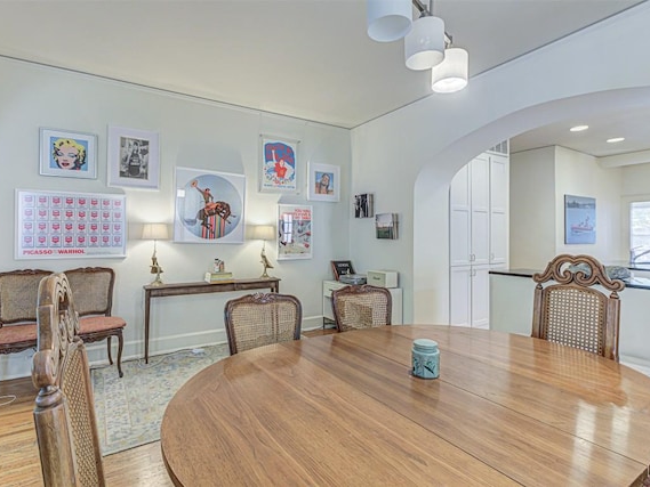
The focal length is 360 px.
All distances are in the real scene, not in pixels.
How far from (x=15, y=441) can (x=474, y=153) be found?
4382 mm

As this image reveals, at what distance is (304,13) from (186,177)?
2099mm

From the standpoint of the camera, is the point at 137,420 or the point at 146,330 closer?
the point at 137,420

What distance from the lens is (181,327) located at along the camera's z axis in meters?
3.81

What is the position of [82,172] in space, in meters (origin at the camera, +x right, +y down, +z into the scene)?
(-2.26, -0.66, 3.27)

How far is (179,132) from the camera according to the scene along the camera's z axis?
3.78m

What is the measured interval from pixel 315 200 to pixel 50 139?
2.84m

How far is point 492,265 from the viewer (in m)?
4.81

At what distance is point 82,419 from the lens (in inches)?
33.3

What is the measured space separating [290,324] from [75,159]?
2.75 metres

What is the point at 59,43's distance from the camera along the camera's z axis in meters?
2.77

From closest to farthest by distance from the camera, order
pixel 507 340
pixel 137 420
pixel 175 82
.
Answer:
pixel 507 340, pixel 137 420, pixel 175 82

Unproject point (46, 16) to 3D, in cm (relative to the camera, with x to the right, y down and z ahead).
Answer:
(-194, -158, 243)

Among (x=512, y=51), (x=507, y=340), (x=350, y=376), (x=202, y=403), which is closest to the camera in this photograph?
(x=202, y=403)

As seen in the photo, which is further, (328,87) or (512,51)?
(328,87)

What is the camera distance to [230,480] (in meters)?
0.77

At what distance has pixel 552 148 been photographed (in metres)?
5.78

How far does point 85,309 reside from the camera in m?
3.16

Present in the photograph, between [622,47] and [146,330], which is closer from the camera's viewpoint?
[622,47]

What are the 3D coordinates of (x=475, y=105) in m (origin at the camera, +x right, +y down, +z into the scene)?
(1.39, -1.27, 3.35)

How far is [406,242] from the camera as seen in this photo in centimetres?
411

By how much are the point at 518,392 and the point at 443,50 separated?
4.46ft

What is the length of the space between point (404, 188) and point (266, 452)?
11.7ft
